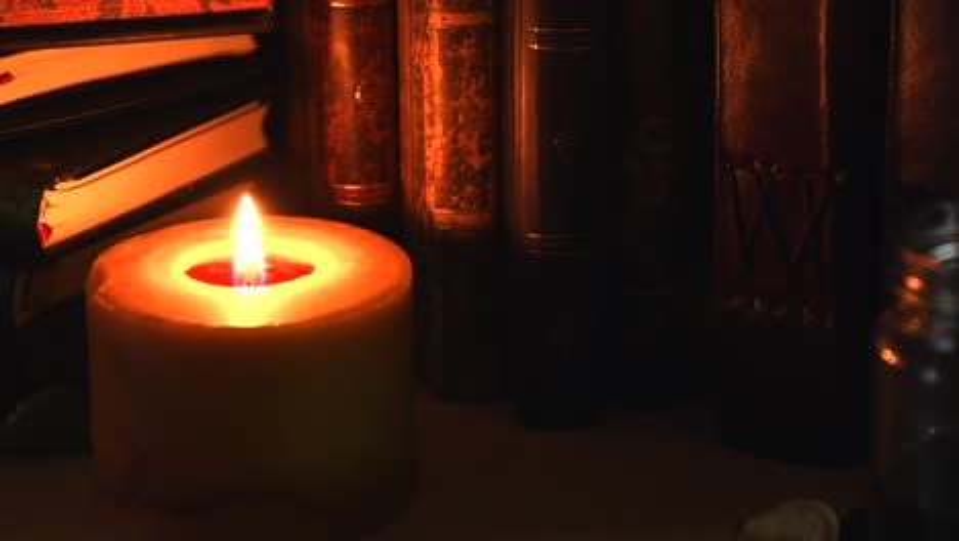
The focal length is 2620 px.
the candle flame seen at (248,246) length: 2.1 centimeters
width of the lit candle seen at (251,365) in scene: 7.1 centimeters
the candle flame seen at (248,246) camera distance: 60.6 centimeters
